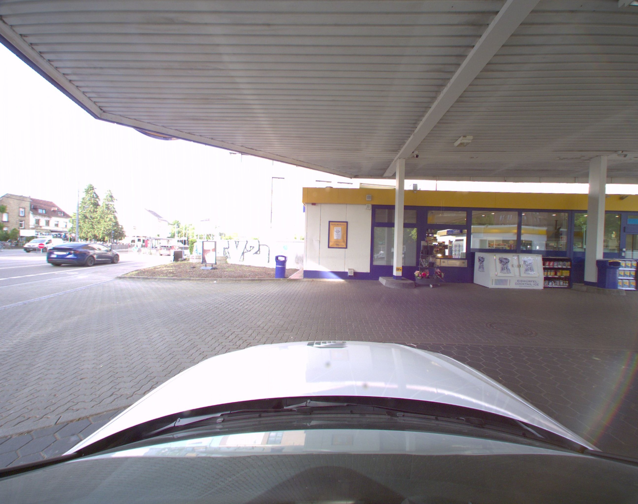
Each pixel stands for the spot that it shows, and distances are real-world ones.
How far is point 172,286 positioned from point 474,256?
11526 mm

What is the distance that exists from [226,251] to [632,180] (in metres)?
23.0

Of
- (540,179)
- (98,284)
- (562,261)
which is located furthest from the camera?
(540,179)

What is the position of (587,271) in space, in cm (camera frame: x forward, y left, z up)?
(839, -930, -72)

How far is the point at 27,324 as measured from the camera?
4.96m

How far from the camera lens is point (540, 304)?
6.25 m

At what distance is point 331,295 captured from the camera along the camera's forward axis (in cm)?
696

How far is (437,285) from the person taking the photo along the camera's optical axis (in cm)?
846

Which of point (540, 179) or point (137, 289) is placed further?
point (540, 179)

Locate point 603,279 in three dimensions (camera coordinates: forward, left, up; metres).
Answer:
(7.85, -9.20, -0.95)

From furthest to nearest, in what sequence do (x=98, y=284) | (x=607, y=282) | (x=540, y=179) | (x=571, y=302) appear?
(x=540, y=179) > (x=98, y=284) > (x=607, y=282) > (x=571, y=302)

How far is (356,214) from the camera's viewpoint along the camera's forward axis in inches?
368

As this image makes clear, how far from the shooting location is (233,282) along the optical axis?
932 centimetres

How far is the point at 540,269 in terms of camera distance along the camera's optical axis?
324 inches

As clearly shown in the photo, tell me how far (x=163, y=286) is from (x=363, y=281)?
7466mm

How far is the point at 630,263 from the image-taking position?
8.51 meters

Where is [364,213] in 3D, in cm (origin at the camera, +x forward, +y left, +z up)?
(935, -162, 144)

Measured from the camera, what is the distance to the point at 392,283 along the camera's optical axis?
7.93 m

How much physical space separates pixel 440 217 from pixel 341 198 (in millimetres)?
5910

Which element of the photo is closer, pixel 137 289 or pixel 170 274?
pixel 137 289

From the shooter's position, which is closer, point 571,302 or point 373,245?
point 571,302

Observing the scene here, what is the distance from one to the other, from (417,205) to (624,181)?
9.72 metres

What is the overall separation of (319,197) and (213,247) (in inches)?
281
